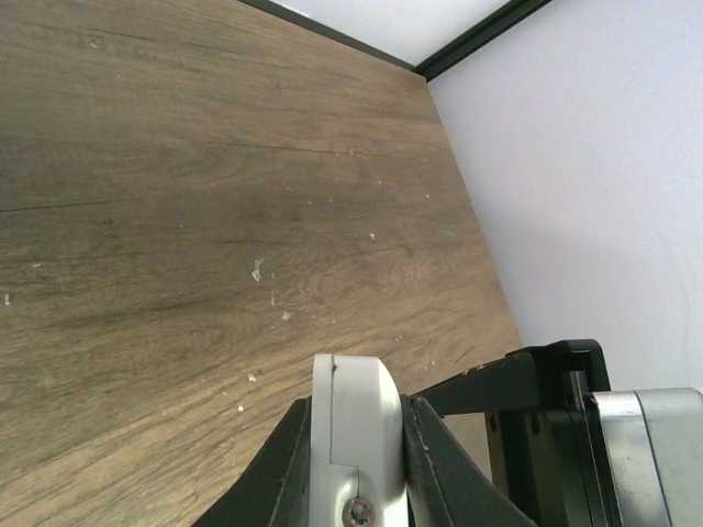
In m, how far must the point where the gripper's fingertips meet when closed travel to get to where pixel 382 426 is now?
0.023

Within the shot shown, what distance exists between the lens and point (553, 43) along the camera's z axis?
0.687 m

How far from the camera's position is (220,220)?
34.6 centimetres

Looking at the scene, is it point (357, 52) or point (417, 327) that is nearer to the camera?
point (417, 327)

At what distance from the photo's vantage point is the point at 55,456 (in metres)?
0.222

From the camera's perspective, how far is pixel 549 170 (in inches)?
28.11

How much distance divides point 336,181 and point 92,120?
244 millimetres

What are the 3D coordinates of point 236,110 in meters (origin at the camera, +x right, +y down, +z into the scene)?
(-0.110, -0.145, 0.397)

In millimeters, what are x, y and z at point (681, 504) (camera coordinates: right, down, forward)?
(70, 51, 92)

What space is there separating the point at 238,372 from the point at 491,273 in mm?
516

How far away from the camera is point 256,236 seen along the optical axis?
1.209 ft

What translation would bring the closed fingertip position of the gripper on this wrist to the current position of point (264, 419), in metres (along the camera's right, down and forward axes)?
(-0.069, 0.079, 0.225)

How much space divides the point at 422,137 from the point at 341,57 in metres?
0.182

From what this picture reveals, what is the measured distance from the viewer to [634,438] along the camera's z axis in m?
0.098

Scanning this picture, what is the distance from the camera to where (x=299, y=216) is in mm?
416

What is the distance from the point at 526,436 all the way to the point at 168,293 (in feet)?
0.778

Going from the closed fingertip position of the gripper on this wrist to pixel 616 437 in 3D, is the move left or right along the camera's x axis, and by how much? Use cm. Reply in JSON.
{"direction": "right", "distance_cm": 6.1}

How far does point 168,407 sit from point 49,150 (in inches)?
6.99

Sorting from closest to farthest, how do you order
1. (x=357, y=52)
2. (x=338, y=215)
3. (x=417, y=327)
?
(x=338, y=215) → (x=417, y=327) → (x=357, y=52)

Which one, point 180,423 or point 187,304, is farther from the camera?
point 187,304

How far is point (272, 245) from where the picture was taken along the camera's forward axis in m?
0.380

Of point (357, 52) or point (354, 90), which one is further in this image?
point (357, 52)

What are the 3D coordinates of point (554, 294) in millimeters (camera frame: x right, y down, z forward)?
(341, 47, 736)

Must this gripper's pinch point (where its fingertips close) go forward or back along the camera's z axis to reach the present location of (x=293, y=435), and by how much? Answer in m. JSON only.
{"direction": "back", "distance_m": 0.021}

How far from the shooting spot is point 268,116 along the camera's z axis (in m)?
0.427

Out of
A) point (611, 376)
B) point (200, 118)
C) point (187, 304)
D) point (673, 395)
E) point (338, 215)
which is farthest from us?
point (611, 376)

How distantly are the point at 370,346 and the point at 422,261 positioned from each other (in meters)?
0.170
